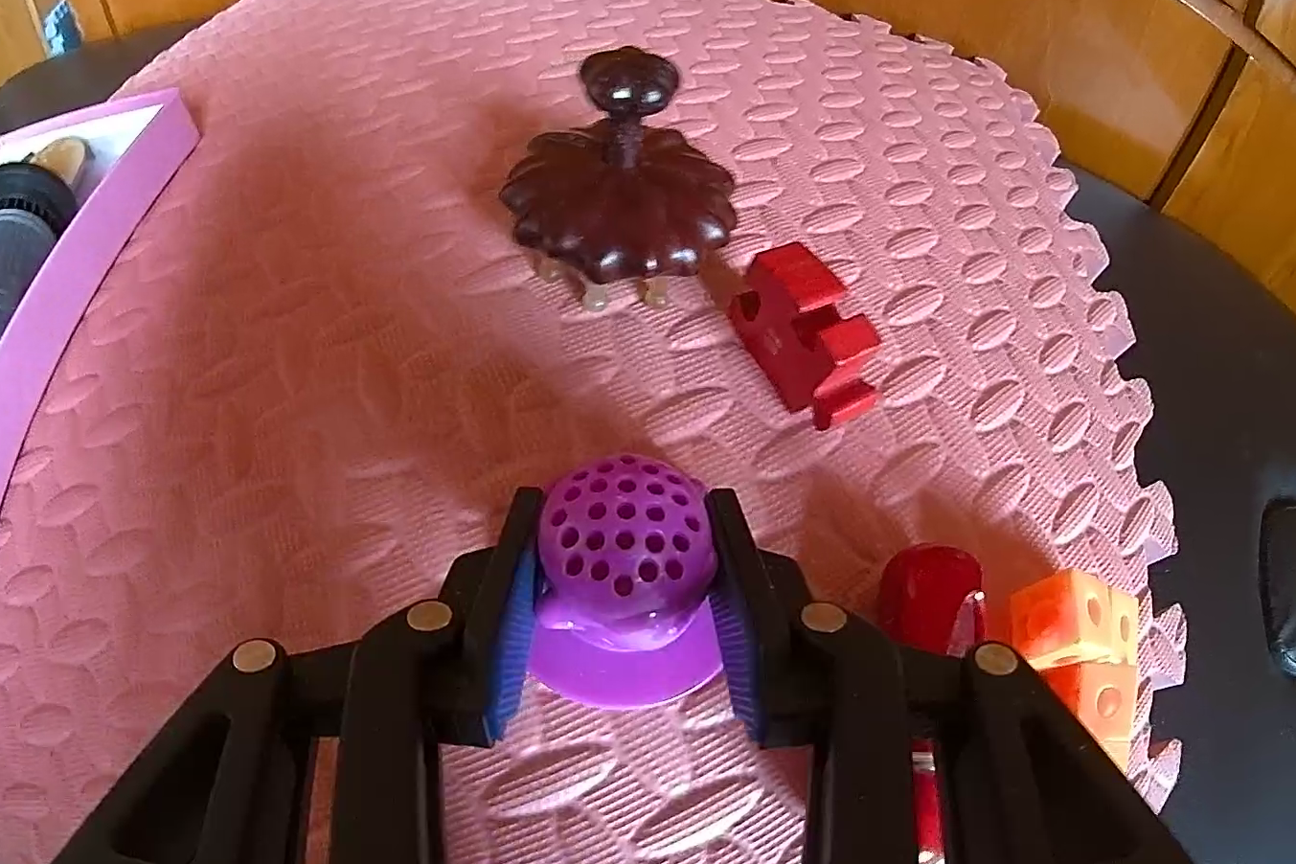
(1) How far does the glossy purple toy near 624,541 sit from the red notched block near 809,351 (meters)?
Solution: approx. 0.069 meters
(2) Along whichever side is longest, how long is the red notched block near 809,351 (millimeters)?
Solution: approx. 47 millimeters
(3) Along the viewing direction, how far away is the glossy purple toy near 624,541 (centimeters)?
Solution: approx. 9.2 centimeters
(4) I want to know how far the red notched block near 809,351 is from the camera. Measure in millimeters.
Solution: approx. 136 millimeters
